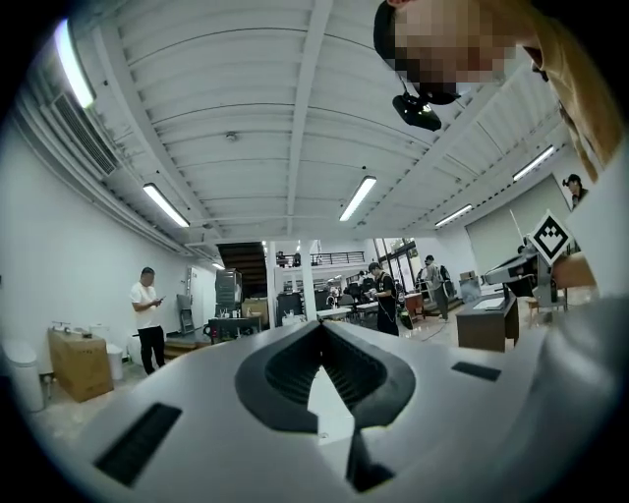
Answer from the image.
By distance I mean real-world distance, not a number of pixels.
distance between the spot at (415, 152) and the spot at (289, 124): 1.75 m.
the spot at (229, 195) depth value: 2.15 m.
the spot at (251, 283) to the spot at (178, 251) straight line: 2.27 m.
